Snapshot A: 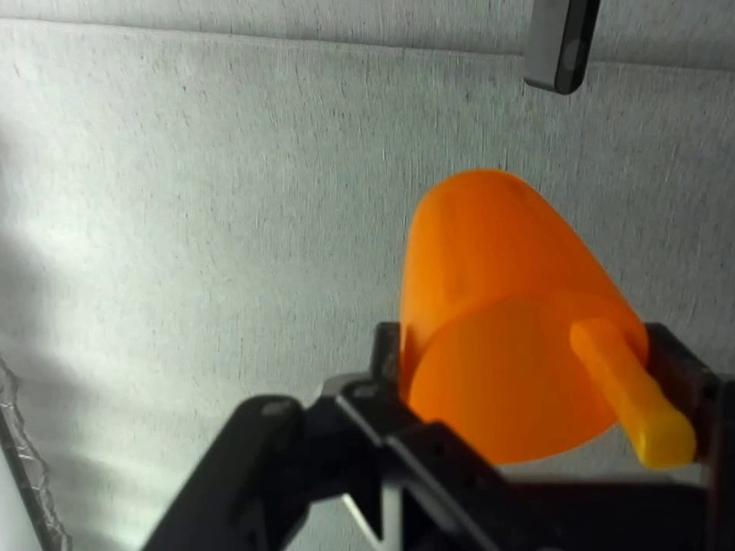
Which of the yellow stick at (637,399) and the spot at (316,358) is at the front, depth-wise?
The yellow stick at (637,399), by the look of it.

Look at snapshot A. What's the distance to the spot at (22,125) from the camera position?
Depth: 109.5 centimetres.

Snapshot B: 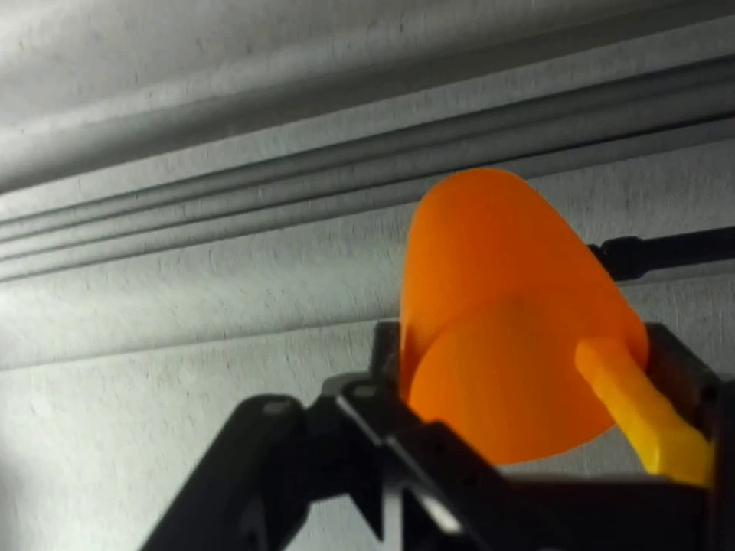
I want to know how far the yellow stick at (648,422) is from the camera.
It's roughly 11.8 centimetres from the lens.

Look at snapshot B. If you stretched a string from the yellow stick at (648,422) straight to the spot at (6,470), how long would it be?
Close to 136.5 centimetres.

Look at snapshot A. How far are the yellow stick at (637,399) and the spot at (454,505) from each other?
The distance is about 7.0 centimetres.

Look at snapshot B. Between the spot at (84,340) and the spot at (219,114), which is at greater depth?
The spot at (84,340) is deeper.

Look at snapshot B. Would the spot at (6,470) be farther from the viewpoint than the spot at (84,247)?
yes

